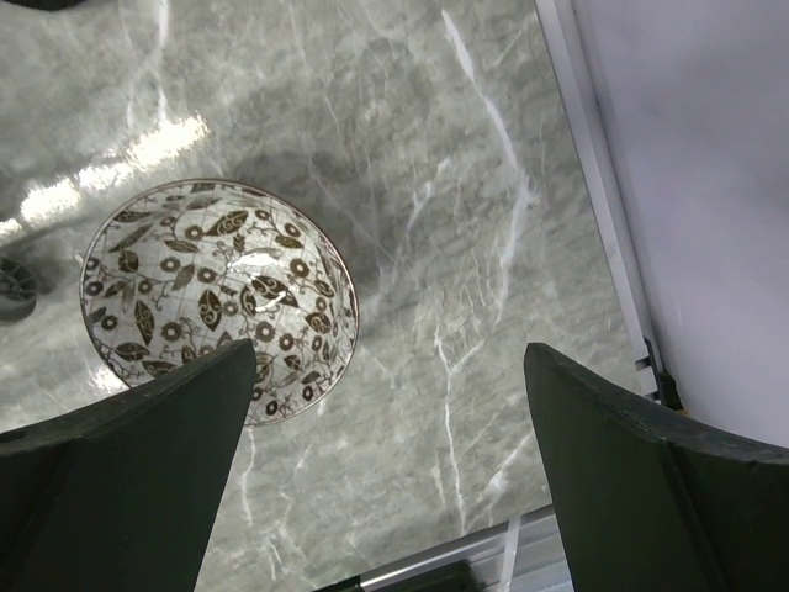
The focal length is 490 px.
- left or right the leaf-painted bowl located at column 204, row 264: left
